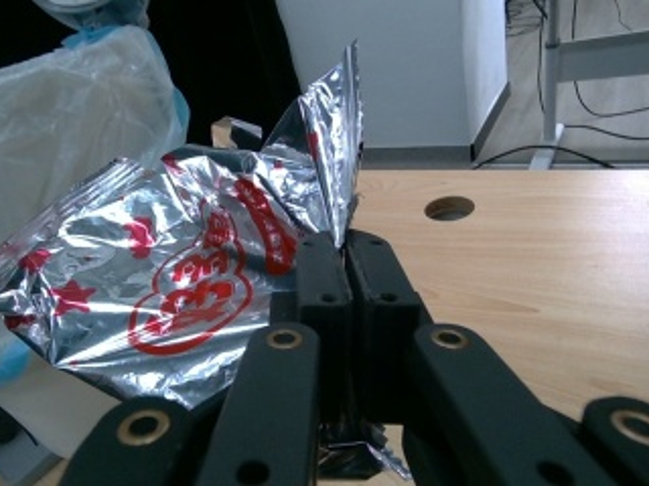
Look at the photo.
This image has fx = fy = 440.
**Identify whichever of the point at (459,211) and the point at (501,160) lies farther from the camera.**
the point at (501,160)

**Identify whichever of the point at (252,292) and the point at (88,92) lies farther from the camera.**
the point at (88,92)

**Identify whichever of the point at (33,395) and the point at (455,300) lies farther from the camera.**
the point at (455,300)

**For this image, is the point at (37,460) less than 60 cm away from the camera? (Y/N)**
Y

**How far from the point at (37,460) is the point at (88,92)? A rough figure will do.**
about 26 cm

